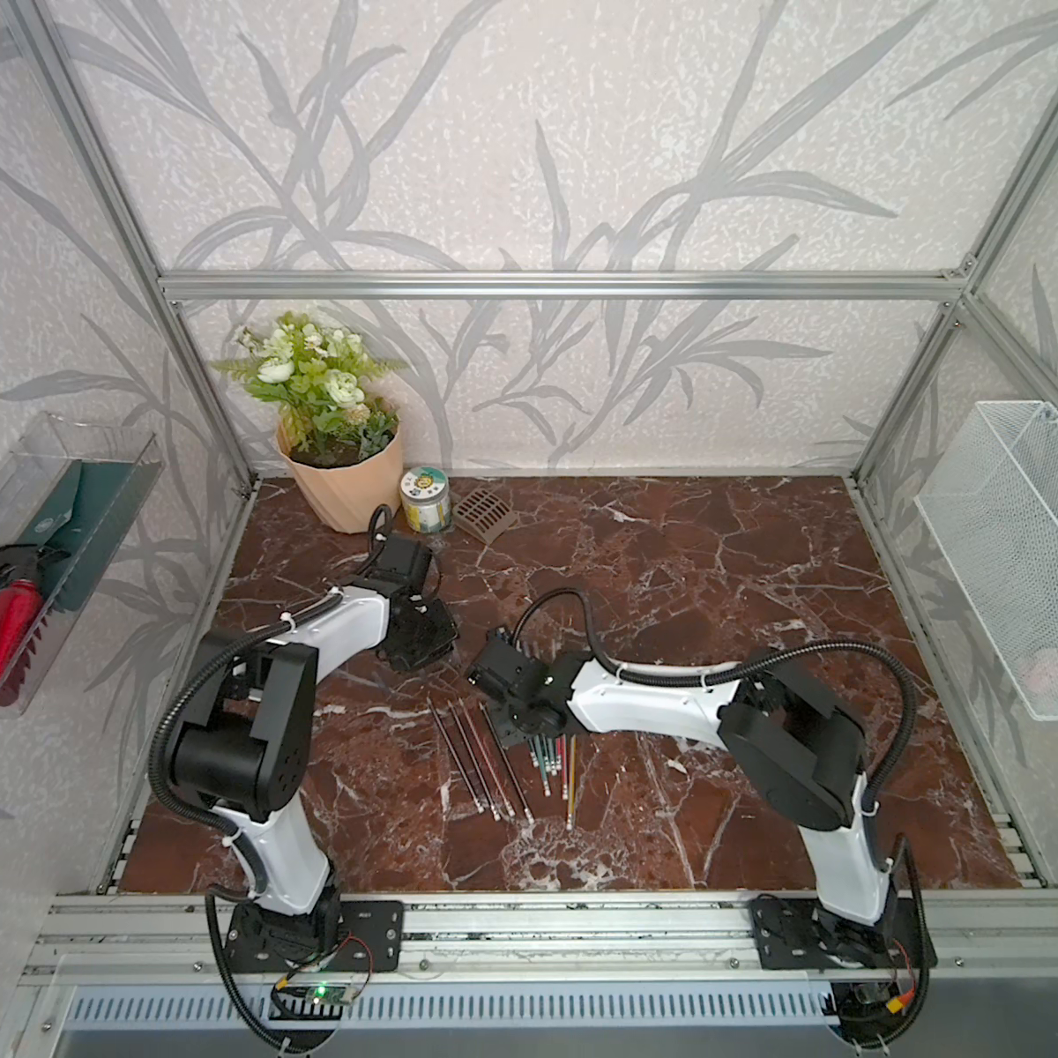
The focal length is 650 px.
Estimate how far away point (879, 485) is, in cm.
124.3
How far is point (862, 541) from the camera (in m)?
1.14
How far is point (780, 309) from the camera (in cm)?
102.1
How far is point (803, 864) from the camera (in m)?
0.81
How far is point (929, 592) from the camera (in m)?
1.09
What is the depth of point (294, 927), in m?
0.64
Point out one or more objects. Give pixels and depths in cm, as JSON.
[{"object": "black capped pencil", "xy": [527, 817], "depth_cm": 83.8}, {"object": "red capped pencil", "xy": [510, 813], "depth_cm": 83.9}, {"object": "dark blue pencil held", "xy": [494, 813], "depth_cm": 83.8}, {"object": "dark blue pencil thin", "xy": [476, 803], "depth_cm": 84.7}, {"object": "brown drain grate", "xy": [480, 510], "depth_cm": 114.7}, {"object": "green plant white flowers", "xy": [331, 415], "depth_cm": 100.2}]
